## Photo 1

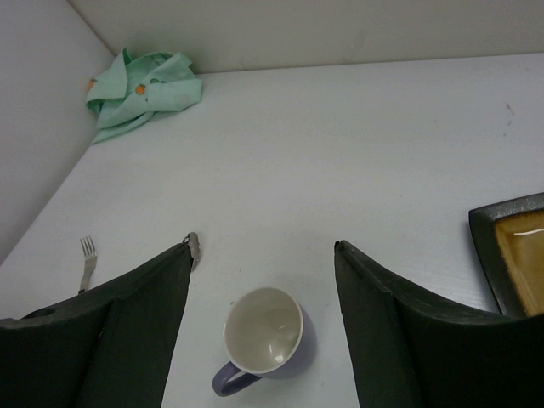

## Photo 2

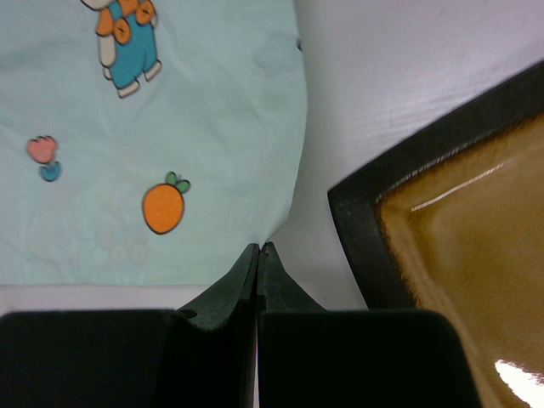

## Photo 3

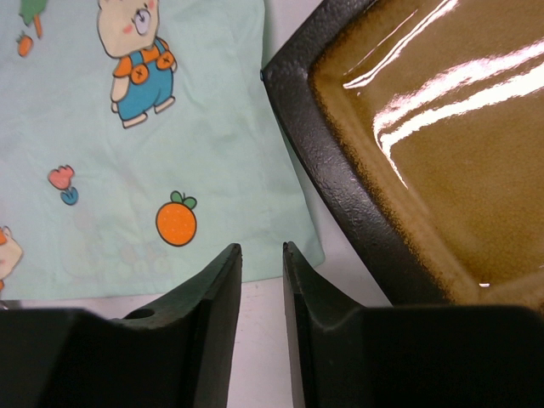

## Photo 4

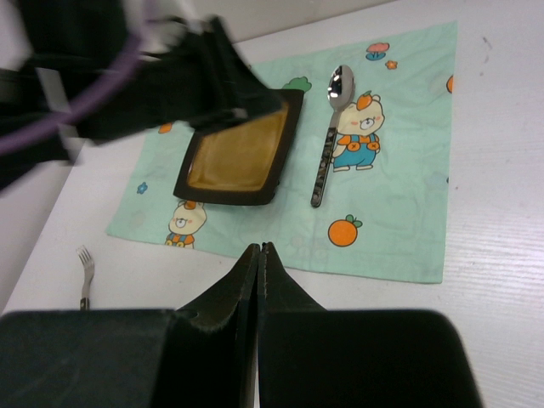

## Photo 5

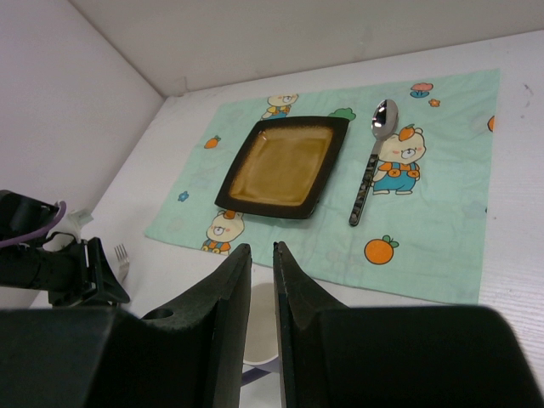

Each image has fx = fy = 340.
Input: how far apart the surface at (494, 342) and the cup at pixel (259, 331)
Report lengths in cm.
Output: 35.4 cm.
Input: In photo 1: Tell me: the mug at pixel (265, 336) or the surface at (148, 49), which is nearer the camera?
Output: The mug at pixel (265, 336).
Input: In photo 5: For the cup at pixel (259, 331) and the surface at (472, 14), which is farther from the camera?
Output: The surface at (472, 14).
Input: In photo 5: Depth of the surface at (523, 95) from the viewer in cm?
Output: 43.8 cm.
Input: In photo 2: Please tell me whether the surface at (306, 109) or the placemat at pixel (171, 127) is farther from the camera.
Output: The placemat at pixel (171, 127).
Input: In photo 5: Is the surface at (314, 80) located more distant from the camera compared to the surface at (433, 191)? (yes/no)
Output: Yes.
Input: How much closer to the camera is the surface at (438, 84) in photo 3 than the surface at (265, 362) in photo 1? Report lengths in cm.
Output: 19.7 cm.
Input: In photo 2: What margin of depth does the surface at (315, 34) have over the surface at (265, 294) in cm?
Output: 12.4 cm.
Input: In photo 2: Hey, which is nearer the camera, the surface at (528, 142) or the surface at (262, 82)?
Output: The surface at (528, 142).
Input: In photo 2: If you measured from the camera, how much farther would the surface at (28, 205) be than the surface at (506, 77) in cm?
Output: 13.3 cm.
